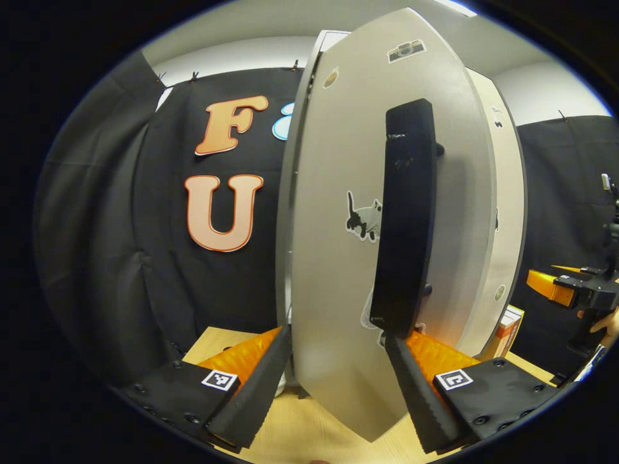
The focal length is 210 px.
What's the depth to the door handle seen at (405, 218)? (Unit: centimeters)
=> ~10.4 cm.
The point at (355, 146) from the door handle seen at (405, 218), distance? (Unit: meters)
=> ~0.121 m.
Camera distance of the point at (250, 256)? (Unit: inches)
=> ~27.6 in.
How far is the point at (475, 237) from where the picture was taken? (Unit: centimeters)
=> ~8.8 cm.
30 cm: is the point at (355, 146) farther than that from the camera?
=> No.
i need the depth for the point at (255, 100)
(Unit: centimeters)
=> ~68.3 cm.
